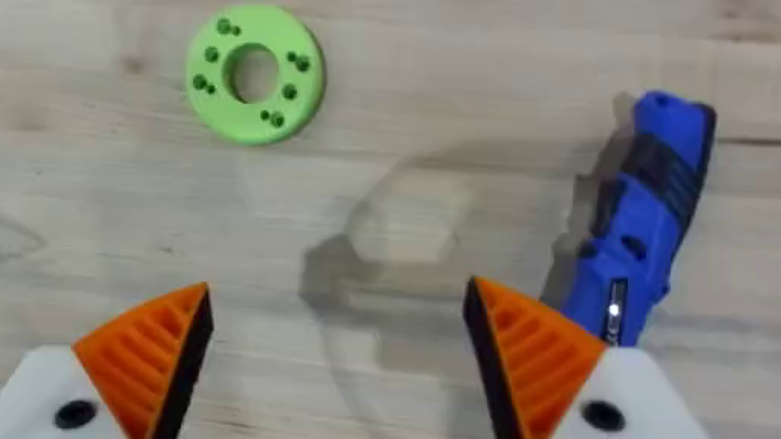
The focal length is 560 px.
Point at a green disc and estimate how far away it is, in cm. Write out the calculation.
Location: (251, 25)
Edge pixels: (186, 74), (323, 74)
Size in pixels = 323 − 186 = 137 px
Actual size ≈ 9.0 cm
Distance from the camera = focal length × actual size ÷ size in pixels = 560 × 9.0 ÷ 137 = 36.8 cm
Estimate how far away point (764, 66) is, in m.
0.335
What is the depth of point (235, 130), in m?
0.366
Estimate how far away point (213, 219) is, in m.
0.396
